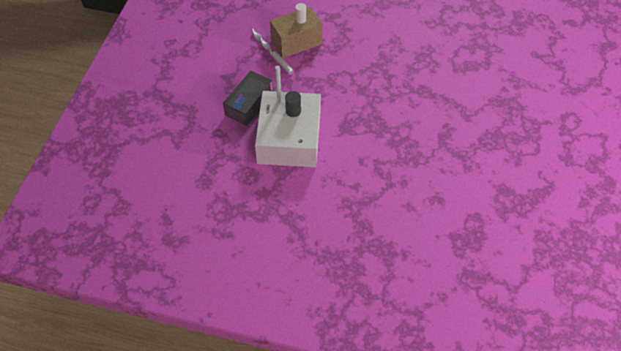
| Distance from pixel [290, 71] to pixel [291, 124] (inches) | 5.3 inches |
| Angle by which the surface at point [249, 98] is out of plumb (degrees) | 90 degrees |
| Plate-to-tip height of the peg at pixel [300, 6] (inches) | 1.0 inches |
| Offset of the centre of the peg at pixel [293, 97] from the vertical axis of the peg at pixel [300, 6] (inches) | 7.0 inches |
